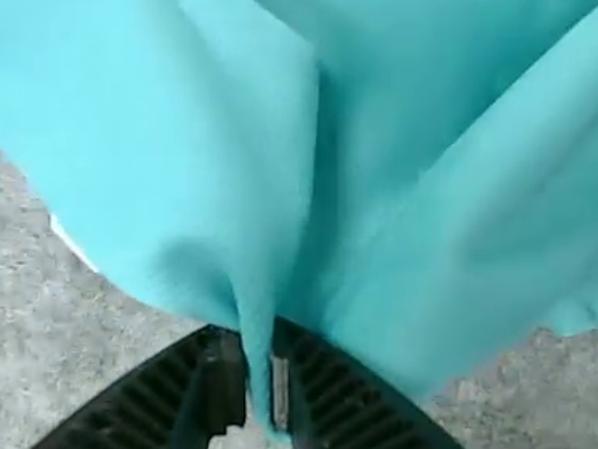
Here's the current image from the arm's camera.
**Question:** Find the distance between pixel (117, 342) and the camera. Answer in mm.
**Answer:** Maybe 183 mm.

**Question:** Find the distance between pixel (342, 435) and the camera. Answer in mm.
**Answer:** Maybe 99 mm.

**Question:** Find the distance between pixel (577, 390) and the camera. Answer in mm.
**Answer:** Maybe 192 mm.

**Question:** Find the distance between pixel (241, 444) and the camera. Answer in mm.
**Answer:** Maybe 195 mm.

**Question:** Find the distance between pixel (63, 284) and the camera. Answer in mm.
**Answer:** Maybe 178 mm.

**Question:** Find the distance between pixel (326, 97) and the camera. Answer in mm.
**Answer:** Maybe 144 mm.

